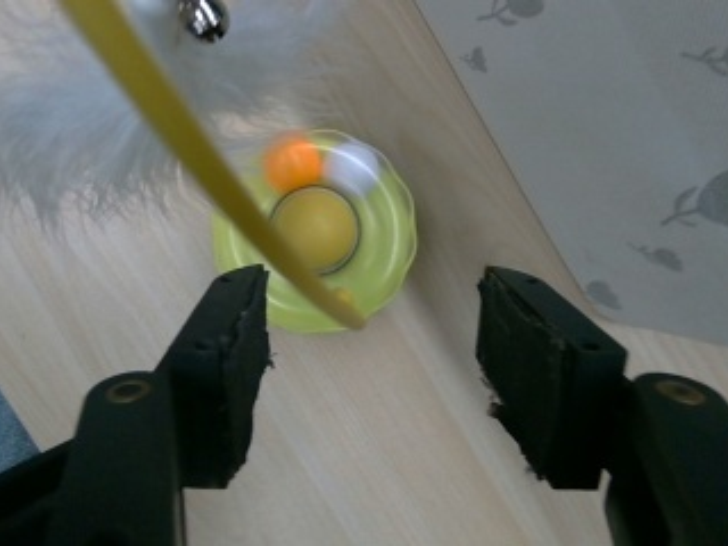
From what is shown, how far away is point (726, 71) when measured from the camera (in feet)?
0.440

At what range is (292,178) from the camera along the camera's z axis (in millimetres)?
208

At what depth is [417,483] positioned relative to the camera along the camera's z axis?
0.867 ft

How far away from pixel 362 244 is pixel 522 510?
175mm

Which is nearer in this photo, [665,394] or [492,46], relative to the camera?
[665,394]

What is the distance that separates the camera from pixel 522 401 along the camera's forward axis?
8.8 cm

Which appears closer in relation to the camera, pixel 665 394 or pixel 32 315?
pixel 665 394

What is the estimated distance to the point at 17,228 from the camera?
0.236 metres

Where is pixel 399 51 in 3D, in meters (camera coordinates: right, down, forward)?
(0.018, -0.116, 0.260)

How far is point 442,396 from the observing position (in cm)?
26.5

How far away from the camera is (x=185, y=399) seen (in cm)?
7.3

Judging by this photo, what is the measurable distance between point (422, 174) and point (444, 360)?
0.099 m

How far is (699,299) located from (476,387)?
112mm

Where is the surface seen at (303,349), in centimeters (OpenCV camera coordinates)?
(-3.2, 4.0, 25.5)

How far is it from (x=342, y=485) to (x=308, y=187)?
15.7 centimetres

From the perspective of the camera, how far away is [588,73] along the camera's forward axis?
0.577 ft

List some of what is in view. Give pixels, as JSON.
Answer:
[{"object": "white feather", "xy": [37, 142]}, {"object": "toy", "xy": [333, 233]}]

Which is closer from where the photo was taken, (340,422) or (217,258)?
(217,258)
